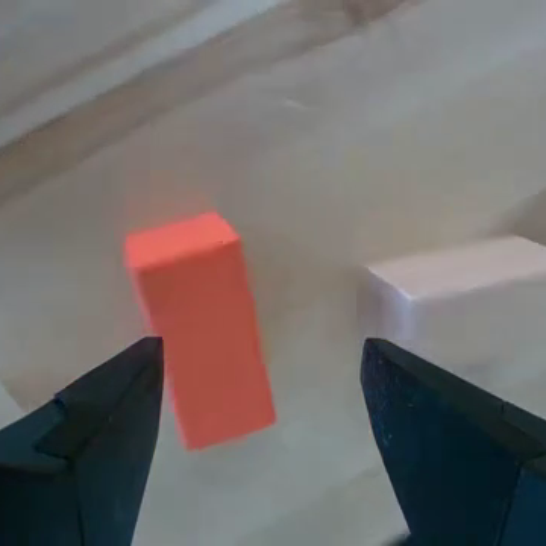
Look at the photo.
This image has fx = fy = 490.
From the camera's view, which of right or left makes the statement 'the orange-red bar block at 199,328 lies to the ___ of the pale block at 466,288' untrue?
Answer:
right
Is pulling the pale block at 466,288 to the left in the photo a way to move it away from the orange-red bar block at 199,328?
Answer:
no
